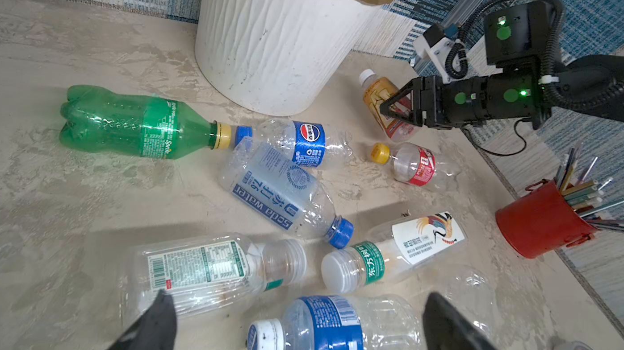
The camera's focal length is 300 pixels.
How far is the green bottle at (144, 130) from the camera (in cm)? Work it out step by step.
Physical span ~ 5.7 cm
Edge pixels: (140, 155), (150, 96)
Apparent span = sqrt((150 - 140)**2 + (155 - 96)**2) = 60 px
Depth = focal length * physical span / apparent span = 300 * 5.7 / 60 = 28.5 cm
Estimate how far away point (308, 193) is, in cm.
33.3
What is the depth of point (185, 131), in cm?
31.6
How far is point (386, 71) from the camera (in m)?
0.76
